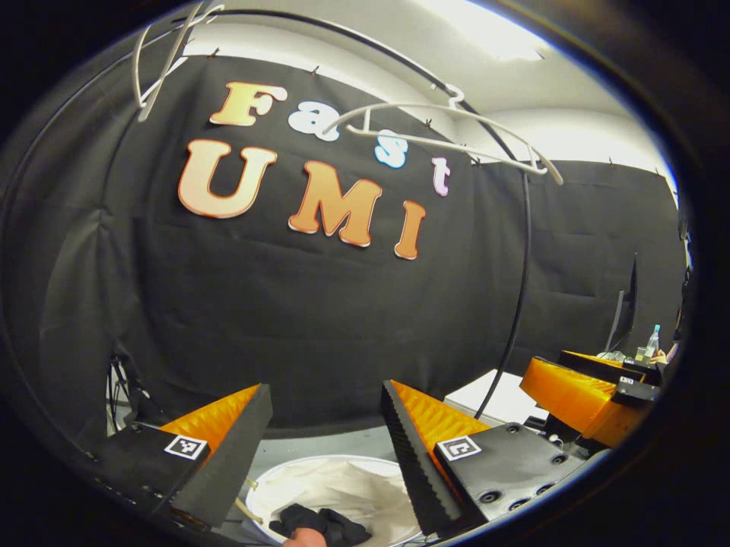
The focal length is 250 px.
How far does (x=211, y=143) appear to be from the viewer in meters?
0.55

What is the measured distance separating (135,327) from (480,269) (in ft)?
5.74

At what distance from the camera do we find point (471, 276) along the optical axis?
140.3cm

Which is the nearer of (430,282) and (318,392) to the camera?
(318,392)

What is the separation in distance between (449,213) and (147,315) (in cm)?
152.5

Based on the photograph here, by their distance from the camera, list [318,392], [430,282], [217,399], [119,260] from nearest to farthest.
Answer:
1. [119,260]
2. [217,399]
3. [318,392]
4. [430,282]

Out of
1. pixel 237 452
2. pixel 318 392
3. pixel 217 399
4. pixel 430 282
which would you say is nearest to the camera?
pixel 237 452

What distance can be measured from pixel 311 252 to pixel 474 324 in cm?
108.9

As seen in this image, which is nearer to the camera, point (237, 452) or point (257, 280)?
point (237, 452)

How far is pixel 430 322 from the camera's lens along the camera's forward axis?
4.095 ft

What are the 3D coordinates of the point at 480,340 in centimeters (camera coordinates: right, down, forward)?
(71.6, 44.9, 130.6)

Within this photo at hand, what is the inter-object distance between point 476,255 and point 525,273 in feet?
3.32

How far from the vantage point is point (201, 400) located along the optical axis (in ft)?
2.26

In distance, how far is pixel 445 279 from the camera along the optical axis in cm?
128.3

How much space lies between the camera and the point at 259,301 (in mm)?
753

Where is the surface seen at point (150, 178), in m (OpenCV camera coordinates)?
(-0.676, -0.365, 0.501)

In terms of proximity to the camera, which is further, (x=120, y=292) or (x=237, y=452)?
(x=120, y=292)

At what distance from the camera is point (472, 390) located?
735 millimetres

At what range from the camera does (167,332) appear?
615 mm

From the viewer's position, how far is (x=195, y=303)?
641mm

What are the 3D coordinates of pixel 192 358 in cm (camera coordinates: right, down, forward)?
(-60.0, 35.3, 65.7)

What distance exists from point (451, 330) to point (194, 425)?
4.763 feet

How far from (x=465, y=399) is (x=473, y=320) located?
78.6 centimetres
